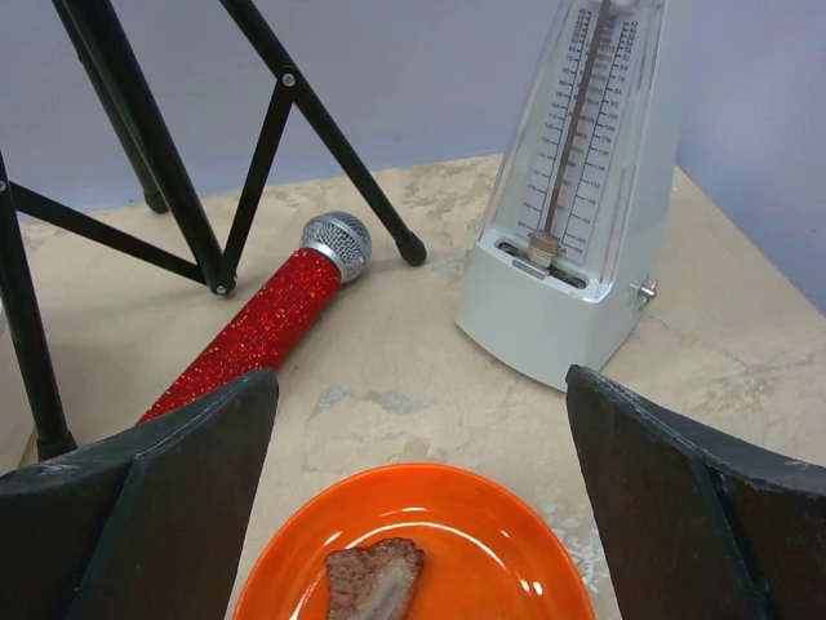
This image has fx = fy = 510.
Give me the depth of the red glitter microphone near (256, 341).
0.29 metres
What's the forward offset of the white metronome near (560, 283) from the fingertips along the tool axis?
0.10 metres
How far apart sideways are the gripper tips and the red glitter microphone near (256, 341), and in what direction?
0.10 metres left
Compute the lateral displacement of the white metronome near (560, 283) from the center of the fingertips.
0.07 metres right
